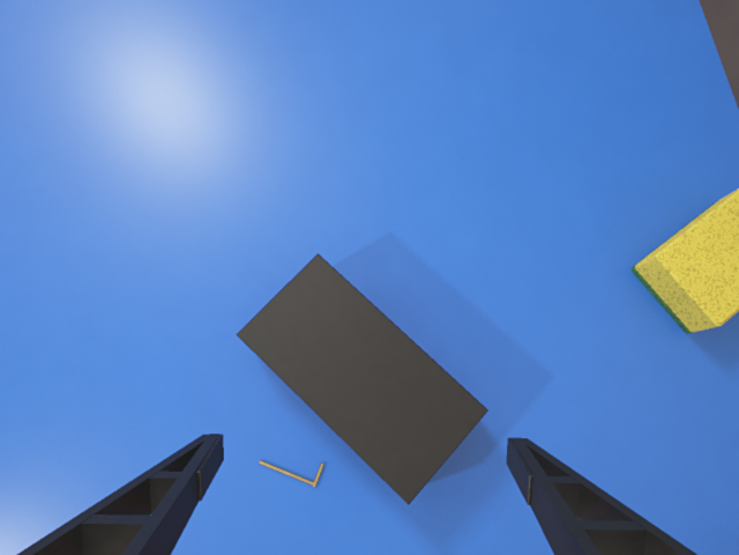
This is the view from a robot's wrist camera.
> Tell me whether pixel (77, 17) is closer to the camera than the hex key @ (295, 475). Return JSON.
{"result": false}
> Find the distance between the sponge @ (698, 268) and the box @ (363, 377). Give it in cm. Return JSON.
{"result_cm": 24.7}
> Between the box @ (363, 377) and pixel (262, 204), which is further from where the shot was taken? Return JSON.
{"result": "pixel (262, 204)"}
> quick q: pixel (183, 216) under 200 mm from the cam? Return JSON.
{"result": false}
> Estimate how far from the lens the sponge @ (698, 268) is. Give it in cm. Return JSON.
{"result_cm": 36.6}
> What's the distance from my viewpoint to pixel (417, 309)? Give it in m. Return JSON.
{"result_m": 0.394}
